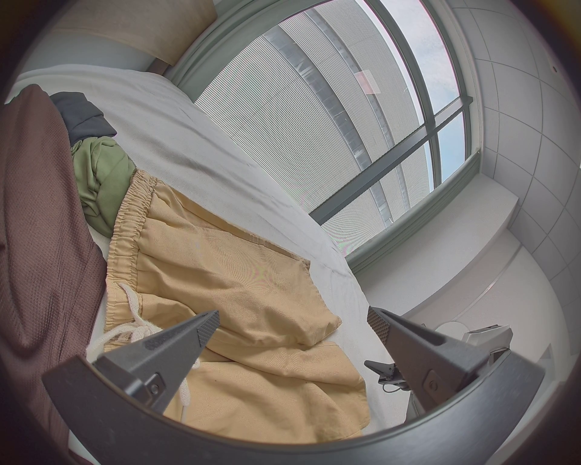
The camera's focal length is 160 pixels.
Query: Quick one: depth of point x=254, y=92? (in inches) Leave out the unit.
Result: 30.4
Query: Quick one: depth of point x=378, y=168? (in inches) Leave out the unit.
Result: 47.4
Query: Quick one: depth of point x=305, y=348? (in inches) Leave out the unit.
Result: 8.3
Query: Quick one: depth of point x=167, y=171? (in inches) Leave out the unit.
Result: 9.3
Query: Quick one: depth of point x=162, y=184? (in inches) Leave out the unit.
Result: 6.7
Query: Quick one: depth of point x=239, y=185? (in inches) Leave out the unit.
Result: 18.5
